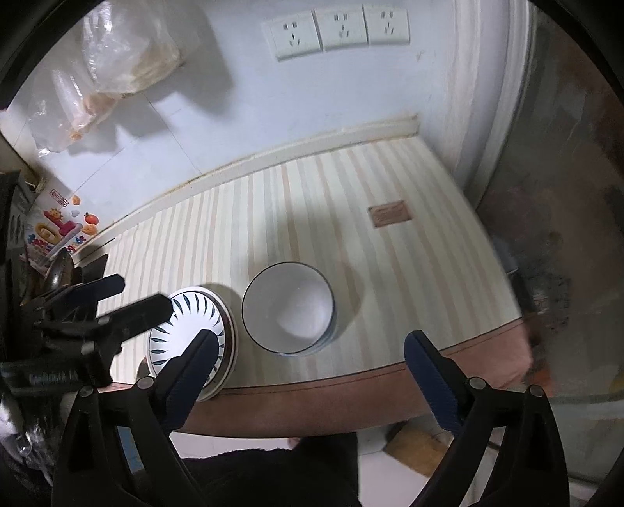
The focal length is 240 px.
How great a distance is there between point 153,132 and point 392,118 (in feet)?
1.870

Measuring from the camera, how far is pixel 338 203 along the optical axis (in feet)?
1.510

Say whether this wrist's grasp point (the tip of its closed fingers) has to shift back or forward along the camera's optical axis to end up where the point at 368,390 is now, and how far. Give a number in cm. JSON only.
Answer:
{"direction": "forward", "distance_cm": 17.5}

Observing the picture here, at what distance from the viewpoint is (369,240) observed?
1.345 feet

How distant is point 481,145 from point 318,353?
1.737ft

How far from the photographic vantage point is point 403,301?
0.350 m

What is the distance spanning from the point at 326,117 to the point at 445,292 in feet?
1.455

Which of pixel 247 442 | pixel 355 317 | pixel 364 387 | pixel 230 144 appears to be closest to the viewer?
pixel 364 387

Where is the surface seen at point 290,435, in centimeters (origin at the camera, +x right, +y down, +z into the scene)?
(-3.2, 25.1, 29.3)

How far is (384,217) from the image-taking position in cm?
42.4

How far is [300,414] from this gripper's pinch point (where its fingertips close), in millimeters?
255

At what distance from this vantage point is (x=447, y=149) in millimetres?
464

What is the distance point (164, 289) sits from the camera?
46.6cm

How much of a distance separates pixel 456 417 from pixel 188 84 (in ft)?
1.895

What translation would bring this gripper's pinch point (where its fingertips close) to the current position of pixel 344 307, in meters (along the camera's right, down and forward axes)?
(0.049, 0.027, 0.239)

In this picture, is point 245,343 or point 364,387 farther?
point 245,343

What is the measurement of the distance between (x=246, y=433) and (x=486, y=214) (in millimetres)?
696

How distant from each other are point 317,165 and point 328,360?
416 millimetres

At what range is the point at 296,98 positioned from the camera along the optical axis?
1.389 feet

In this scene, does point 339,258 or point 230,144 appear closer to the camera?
point 339,258

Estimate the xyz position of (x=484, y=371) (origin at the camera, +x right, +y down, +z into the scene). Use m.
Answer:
(0.261, 0.158, 0.270)

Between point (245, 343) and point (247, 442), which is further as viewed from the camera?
point (247, 442)

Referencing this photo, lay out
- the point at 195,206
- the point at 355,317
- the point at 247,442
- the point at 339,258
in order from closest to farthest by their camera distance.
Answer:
the point at 355,317 < the point at 339,258 < the point at 195,206 < the point at 247,442

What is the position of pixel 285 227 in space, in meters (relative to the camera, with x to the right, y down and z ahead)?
(-0.052, -0.075, 0.461)

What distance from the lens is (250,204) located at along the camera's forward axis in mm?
515

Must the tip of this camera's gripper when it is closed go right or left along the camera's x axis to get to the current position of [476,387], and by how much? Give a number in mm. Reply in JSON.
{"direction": "right", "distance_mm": 57}

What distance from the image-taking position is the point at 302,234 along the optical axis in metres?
0.444
